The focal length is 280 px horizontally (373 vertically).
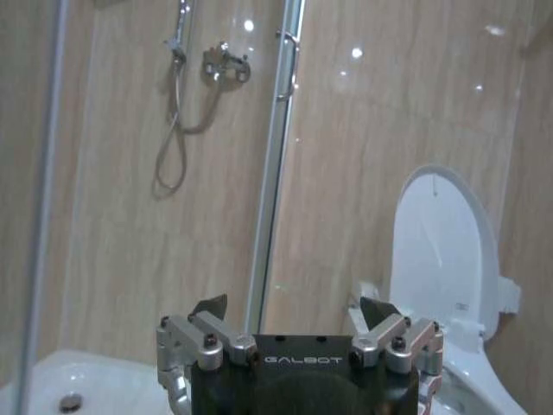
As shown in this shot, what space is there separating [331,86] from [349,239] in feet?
1.75

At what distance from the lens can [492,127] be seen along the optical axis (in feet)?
4.41

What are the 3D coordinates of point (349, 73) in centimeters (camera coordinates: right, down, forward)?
(30.9, -47.2, 130.3)

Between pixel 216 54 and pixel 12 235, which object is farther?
pixel 216 54

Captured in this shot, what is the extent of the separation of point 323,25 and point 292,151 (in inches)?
18.07

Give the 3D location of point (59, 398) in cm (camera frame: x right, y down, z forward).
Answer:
(-82.8, 52.4, 103.4)

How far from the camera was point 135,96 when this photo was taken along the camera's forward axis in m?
1.22

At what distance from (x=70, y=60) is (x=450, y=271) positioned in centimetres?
156.7

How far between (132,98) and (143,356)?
838mm

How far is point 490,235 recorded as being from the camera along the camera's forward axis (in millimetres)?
1018

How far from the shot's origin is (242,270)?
1.24 metres

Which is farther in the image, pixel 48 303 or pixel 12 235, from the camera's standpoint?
pixel 48 303

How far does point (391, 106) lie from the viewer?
1319 mm

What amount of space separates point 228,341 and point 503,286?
1.46 m

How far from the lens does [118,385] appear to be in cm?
114.8

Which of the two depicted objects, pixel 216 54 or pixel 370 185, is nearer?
pixel 216 54

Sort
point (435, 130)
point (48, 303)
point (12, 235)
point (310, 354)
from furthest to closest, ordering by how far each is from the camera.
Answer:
point (435, 130), point (48, 303), point (12, 235), point (310, 354)

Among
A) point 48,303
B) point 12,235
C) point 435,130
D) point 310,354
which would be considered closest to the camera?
point 310,354

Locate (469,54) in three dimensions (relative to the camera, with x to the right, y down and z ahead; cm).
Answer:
(88.4, -54.7, 133.3)

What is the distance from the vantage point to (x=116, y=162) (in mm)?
1208

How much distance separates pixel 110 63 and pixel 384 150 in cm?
125.2

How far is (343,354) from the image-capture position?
13.9 cm

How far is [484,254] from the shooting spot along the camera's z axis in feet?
3.39
